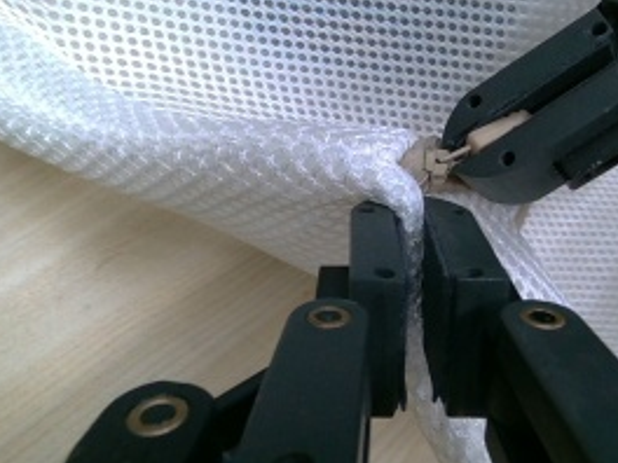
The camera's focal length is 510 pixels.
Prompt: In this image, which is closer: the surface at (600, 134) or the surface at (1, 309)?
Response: surface at (600, 134)

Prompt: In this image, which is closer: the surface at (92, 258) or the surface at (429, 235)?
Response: surface at (429, 235)

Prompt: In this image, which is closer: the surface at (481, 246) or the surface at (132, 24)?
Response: surface at (481, 246)

